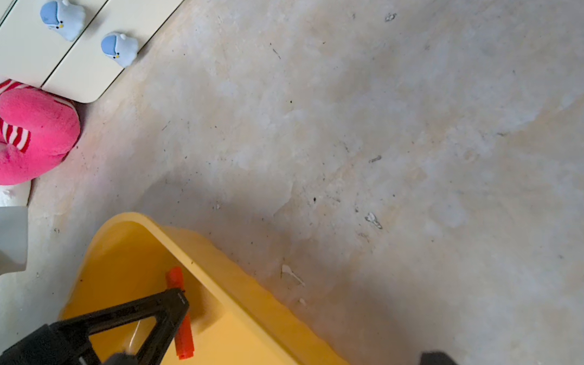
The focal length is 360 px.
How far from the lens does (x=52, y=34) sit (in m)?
0.295

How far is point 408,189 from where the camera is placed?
218 millimetres

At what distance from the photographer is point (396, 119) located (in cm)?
22.7

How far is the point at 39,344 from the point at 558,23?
0.298 metres

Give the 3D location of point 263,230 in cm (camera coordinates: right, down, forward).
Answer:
(-2.1, 3.1, 26.0)

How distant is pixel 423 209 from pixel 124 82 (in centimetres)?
31.4

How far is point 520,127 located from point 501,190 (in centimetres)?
3.2

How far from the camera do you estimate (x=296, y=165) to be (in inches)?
10.04

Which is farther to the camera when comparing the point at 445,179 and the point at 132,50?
the point at 132,50

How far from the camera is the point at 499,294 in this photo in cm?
19.1

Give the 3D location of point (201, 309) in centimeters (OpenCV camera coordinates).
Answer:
(-6.9, 8.8, 27.3)

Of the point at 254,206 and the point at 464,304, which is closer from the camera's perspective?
the point at 464,304

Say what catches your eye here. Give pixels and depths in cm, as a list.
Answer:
- drive (185, 344): 24.2 cm

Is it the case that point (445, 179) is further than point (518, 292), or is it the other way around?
point (445, 179)

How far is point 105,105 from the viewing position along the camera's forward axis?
37.7cm

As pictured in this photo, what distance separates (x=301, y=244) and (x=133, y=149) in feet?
0.660

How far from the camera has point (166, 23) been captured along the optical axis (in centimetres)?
34.6

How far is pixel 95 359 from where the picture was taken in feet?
0.598
